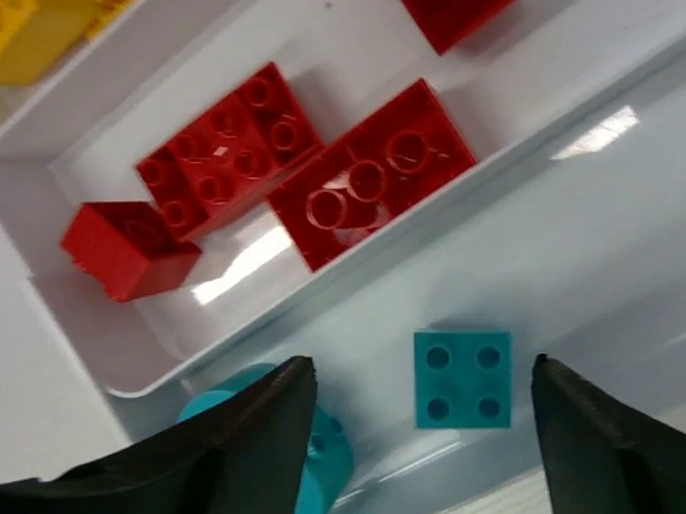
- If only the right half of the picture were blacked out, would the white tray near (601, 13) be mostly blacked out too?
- yes
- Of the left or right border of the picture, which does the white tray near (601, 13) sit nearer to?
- right
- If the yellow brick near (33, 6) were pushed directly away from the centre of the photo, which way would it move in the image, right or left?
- left
